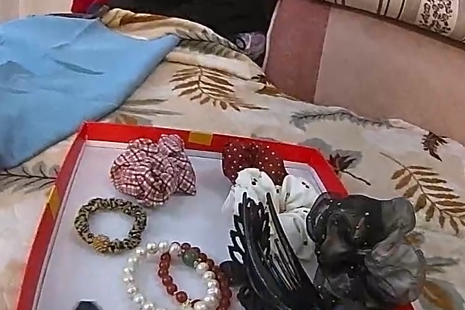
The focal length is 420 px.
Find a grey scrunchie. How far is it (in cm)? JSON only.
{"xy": [367, 247], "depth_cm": 26.2}
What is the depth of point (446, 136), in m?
0.697
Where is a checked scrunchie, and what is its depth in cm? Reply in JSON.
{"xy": [155, 172], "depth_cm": 34.7}
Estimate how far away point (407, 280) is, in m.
0.253
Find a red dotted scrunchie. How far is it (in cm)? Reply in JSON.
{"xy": [254, 158], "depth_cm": 39.2}
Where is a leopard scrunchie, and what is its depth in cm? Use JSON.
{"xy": [112, 225], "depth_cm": 32.6}
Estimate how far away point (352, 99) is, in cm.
72.1
